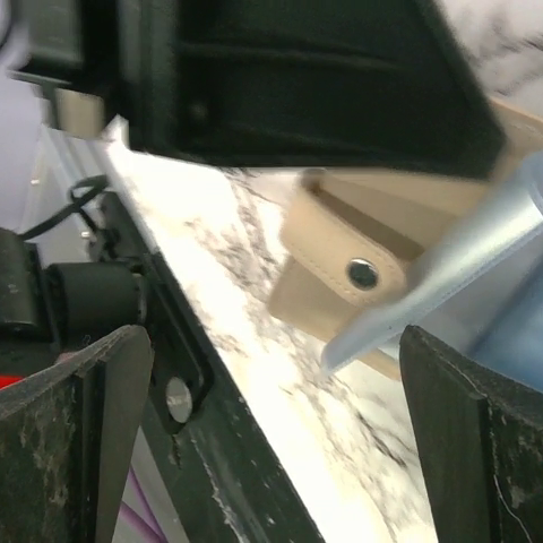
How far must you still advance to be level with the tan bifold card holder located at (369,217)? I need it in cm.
2.3
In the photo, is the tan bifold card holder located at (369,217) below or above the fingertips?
above
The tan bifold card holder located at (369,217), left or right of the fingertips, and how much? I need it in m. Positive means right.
0.028
